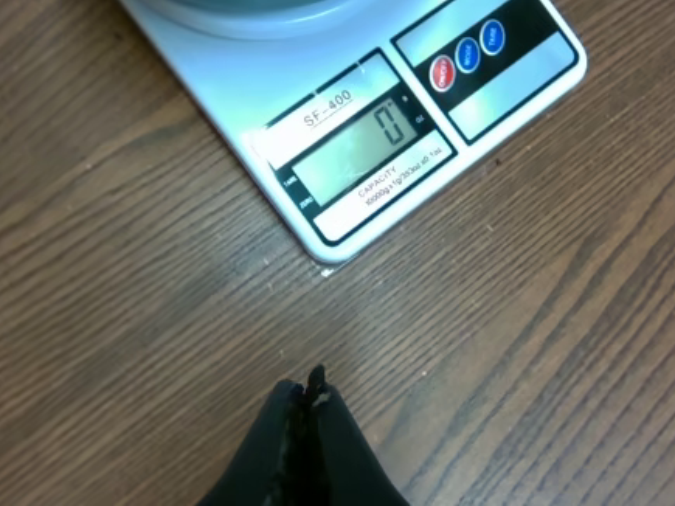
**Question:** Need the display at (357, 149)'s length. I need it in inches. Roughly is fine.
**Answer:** 2

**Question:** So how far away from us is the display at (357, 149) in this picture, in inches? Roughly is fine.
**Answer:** 8

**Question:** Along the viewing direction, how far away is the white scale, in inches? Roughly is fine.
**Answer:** 8

